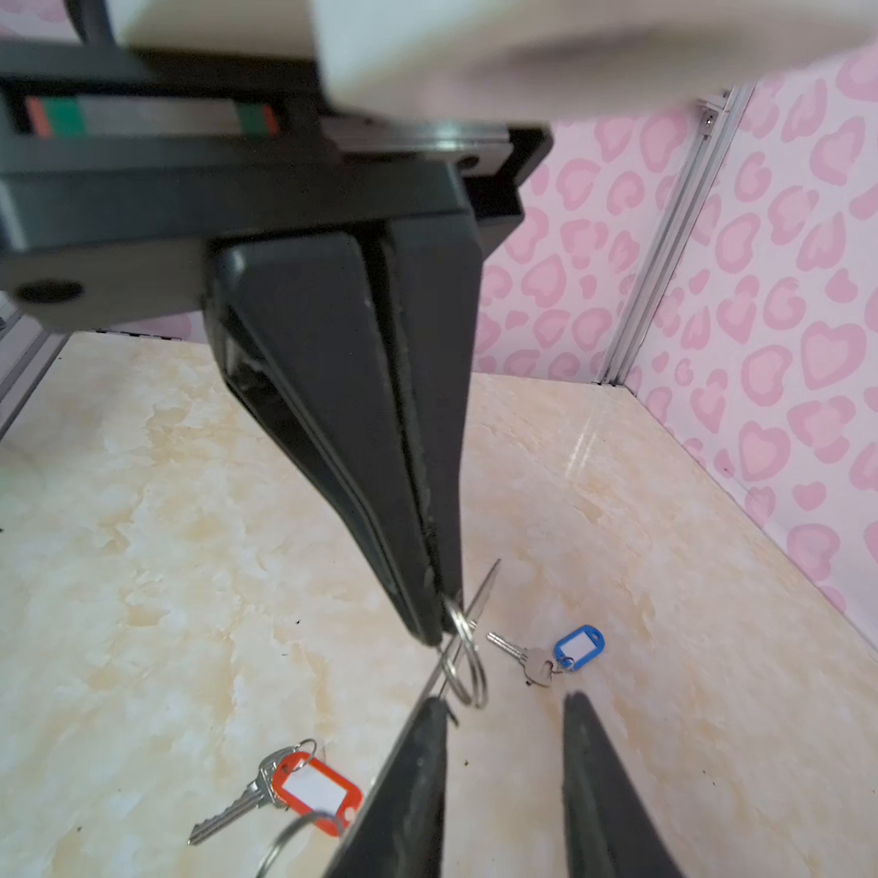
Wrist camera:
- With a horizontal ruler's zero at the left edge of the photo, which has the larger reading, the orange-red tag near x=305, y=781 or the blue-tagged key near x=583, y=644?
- the blue-tagged key
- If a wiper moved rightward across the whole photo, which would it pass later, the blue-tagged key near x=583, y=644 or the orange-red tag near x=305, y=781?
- the blue-tagged key
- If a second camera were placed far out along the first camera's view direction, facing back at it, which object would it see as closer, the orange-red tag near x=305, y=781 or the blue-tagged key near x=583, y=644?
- the blue-tagged key
